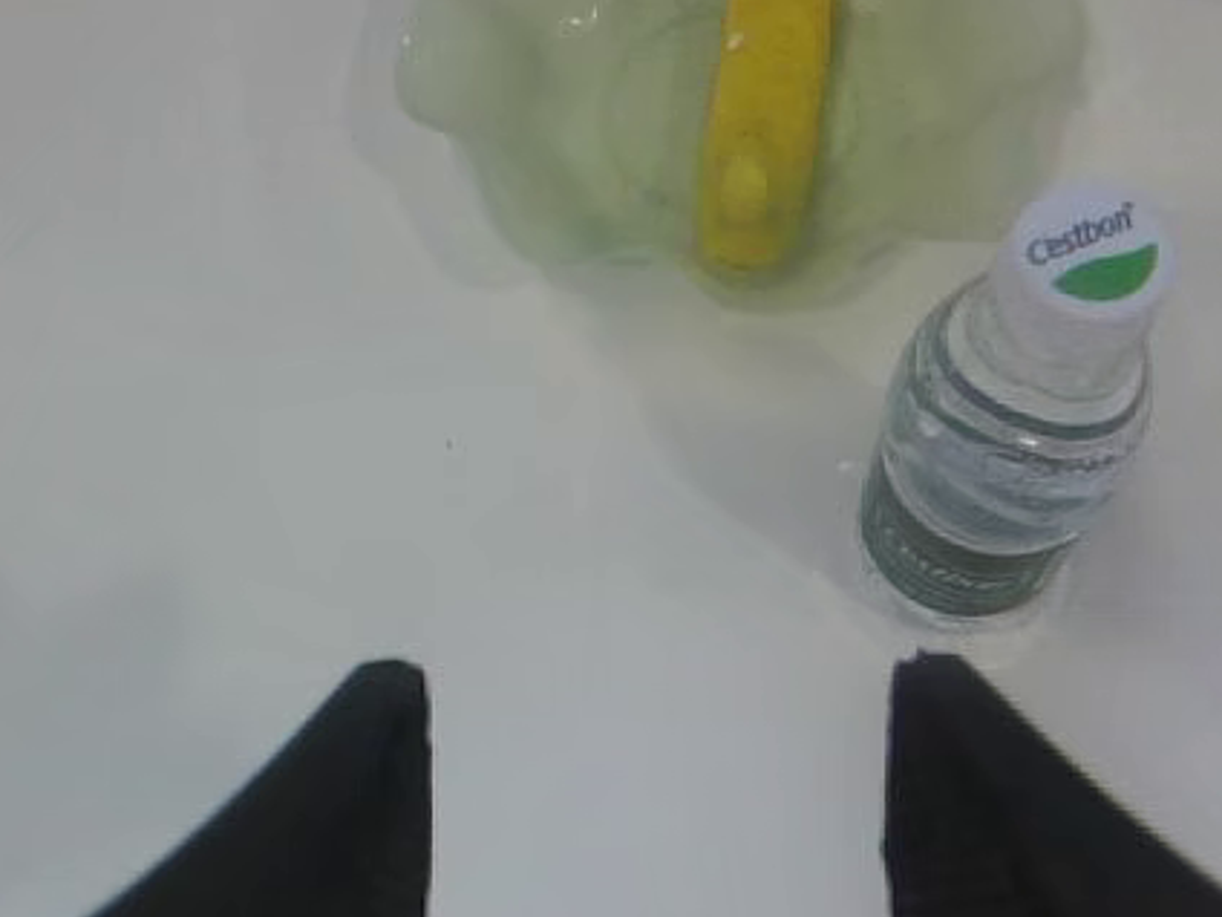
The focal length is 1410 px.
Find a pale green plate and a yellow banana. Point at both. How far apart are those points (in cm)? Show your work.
Pale green plate: pixel (560, 44), depth ≈ 50.8 cm
Yellow banana: pixel (779, 15), depth ≈ 46.7 cm
Offset in the image plane ≈ 7.4 cm
Depth offset = 50.8 - 46.7 = 4.1 cm
Distance = sqrt(offset in the image plane^2 + depth offset^2) = sqrt(7.4^2 + 4.1^2) = 8.5 cm
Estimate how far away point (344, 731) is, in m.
0.102
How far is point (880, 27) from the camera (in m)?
0.508
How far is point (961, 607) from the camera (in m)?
0.387
